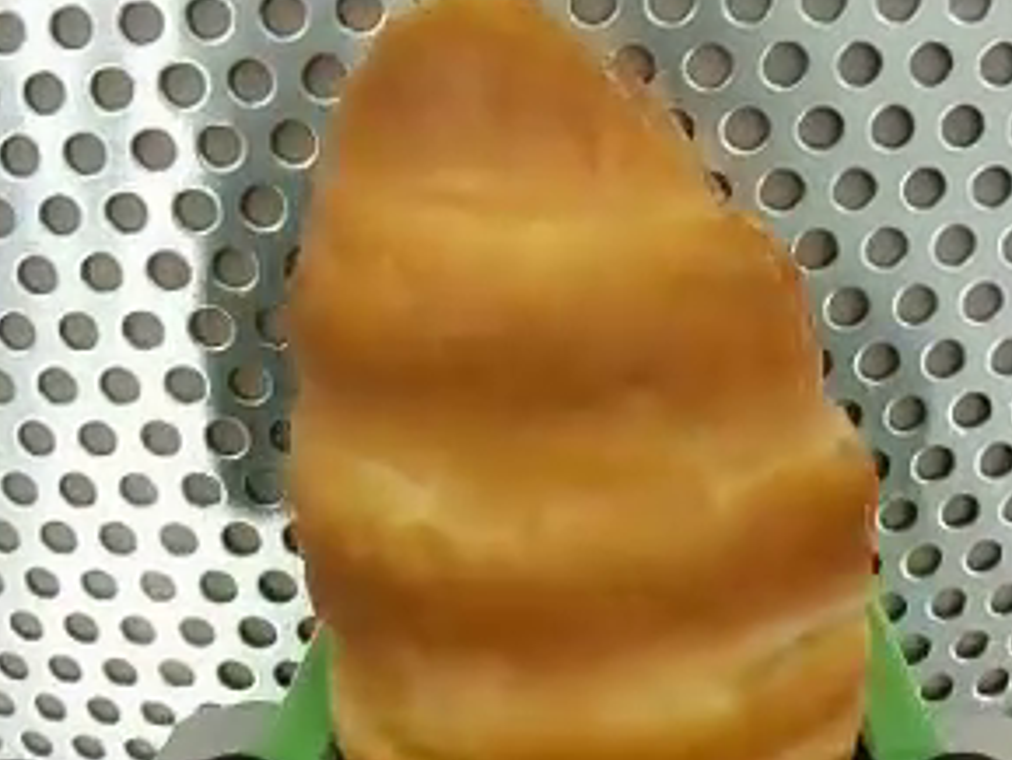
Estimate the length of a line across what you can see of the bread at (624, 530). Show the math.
Real size ≈ 4.9 cm
Endpoints: (295, 530), (866, 530)
Apparent size = 866 - 295 = 571 px
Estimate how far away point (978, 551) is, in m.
0.16
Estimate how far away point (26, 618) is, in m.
0.15
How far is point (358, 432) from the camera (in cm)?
10.0
